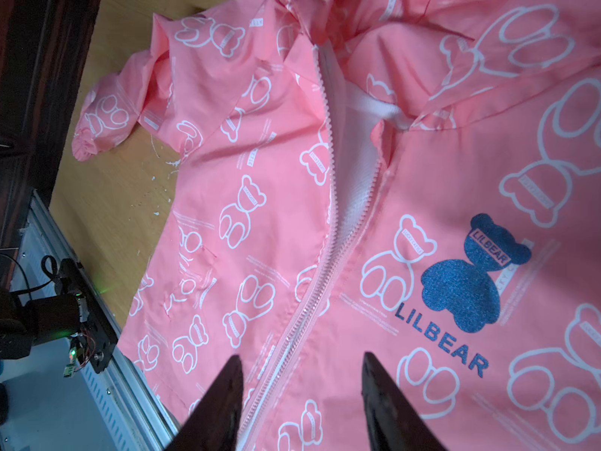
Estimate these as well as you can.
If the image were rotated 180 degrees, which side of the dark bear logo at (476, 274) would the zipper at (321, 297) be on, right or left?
Right
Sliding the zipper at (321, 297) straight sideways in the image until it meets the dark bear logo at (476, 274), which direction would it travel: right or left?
Right
